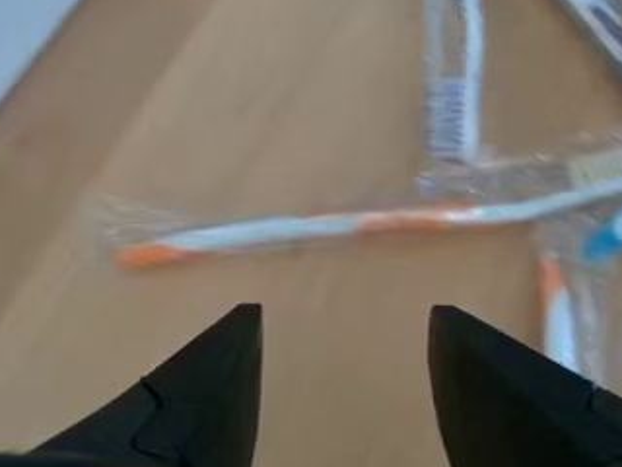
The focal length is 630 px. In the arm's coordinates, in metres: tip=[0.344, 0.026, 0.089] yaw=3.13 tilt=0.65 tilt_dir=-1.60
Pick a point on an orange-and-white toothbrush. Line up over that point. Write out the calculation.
Orange-and-white toothbrush: at (319, 226)
Where the gripper would land: (314, 371)
Gap right in the picture ~ 0.001 m
Gap up in the picture ~ 0.045 m
Picture right, in the arm's axes = (cos(yaw), sin(yaw)) = (cos(3.13), sin(3.13)) = (-1.000, 0.012)
Picture up, in the arm's axes = (-sin(yaw), cos(yaw)) = (-0.012, -1.000)
Move = gap right * picture right + gap up * picture up = 0.001 * (-1.000, 0.012) + 0.045 * (-0.012, -1.000) = (-0.002, -0.045) m
Target = tip + move = (0.344, 0.026) + (-0.002, -0.045) = (0.342, -0.019) m
Distance to move = sqrt((-0.002)**2 + (-0.045)**2) = 0.045 m
Lined up already (within 0.02 m)? 0.045 >= 0.02, so no
